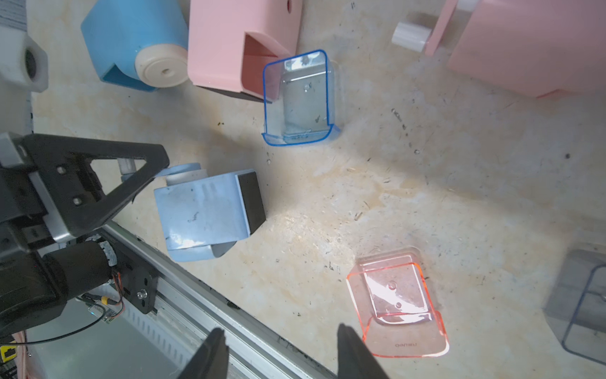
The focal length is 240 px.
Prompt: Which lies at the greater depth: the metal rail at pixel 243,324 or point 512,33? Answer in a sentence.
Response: Looking at the metal rail at pixel 243,324 and point 512,33, the one further back is the metal rail at pixel 243,324.

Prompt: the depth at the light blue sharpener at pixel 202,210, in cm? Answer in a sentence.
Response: The light blue sharpener at pixel 202,210 has a depth from the camera of 18.7 centimetres.

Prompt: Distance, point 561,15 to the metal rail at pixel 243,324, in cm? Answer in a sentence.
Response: The vector from point 561,15 to the metal rail at pixel 243,324 has a length of 30.3 centimetres.

